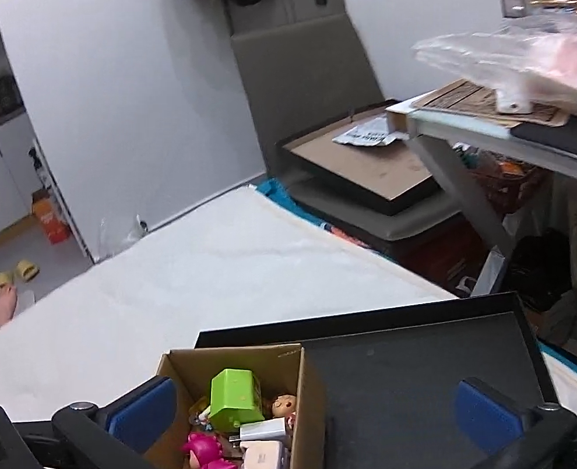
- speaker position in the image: not in view
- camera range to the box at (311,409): 14.6 in
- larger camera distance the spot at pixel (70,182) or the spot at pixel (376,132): the spot at pixel (70,182)
